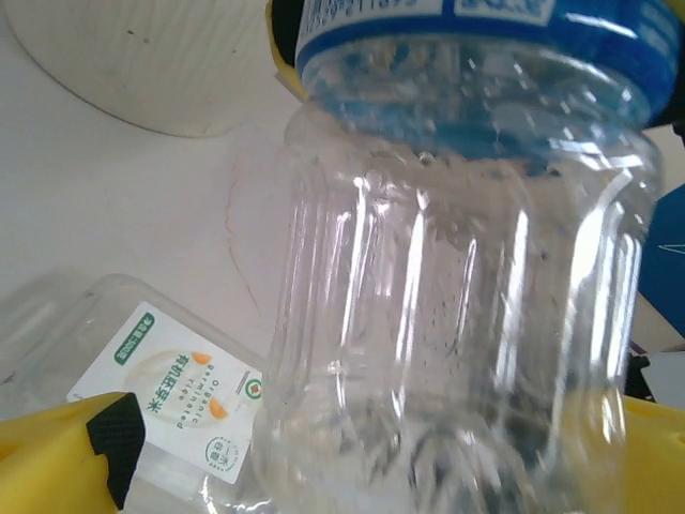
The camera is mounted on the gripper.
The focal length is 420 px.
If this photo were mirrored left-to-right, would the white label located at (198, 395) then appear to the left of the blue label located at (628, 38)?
No.
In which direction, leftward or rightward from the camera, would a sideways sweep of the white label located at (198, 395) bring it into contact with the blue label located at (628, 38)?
Rightward.
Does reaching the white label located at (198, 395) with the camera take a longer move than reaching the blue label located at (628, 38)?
Yes.
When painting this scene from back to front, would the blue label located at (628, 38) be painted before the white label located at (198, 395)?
No.
